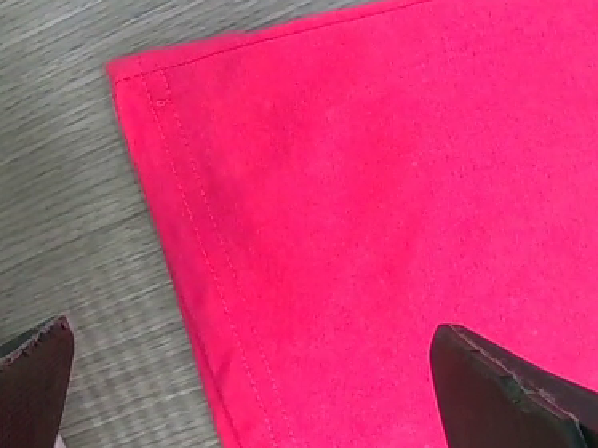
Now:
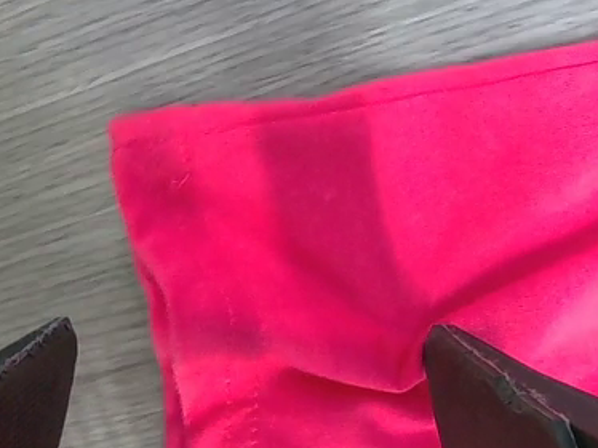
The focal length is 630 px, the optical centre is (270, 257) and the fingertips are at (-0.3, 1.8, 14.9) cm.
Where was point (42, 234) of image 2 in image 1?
[68, 117]
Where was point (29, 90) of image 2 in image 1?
[52, 10]
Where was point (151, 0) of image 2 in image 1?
out of view
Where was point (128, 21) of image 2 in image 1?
out of view
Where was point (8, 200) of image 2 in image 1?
[41, 95]
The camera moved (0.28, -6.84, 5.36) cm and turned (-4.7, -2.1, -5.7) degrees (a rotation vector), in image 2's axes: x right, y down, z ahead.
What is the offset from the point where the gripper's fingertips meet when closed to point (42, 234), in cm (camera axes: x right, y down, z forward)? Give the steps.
Same point in image 1: (68, 117)
Lens distortion: small
Corrected for the turn = (68, 117) rotated by (4.7, 2.1, 5.7) degrees = (106, 45)
Disparity in y = 45 − 234 = -189 px
Pixels from centre = 45 − 257 = -212 px
Depth = (focal length × move down − pixels from centre × move ahead) / disparity = (630 × (-6.84) − (-212) × 5.36) / (-189) = (-4309.2 − (-1136.32)) / (-189) = -3172.88 / (-189) = 16.8 cm
Right of the camera = (x − centre x) × depth / focal length = (42 − 270) × 16.8 / 630 = -6.1 cm
Down from the camera = (y − centre y) × depth / focal length = (234 − 257) × 16.8 / 630 = -0.6 cm
From the fingertips = (right, down, depth) − fingertips = (-6.1, -0.6, 16.8) − (-0.3, 1.8, 14.9) = (-5.8, -2.4, 1.9) cm
Would the fingertips close on that exact spot? no
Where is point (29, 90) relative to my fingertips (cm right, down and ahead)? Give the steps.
Same point in image 1: (52, 10)
Lens distortion: small
Corrected for the turn = (52, 10) rotated by (4.7, 2.1, 5.7) degrees = (99, -69)
Disparity in y = -69 − 90 = -159 px
Pixels from centre = -69 − 257 = -326 px
Depth = (focal length × move down − pixels from centre × move ahead) / disparity = (630 × (-6.84) − (-326) × 5.36) / (-159) = (-4309.2 − (-1747.36)) / (-159) = -2561.84 / (-159) = 16.1 cm
Right of the camera = (x − centre x) × depth / focal length = (29 − 270) × 16.1 / 630 = -6.2 cm
Down from the camera = (y − centre y) × depth / focal length = (90 − 257) × 16.1 / 630 = -4.3 cm
From the fingertips = (right, down, depth) − fingertips = (-6.2, -4.3, 16.1) − (-0.3, 1.8, 14.9) = (-5.9, -6.1, 1.2) cm
Would the fingertips close on that exact spot? no
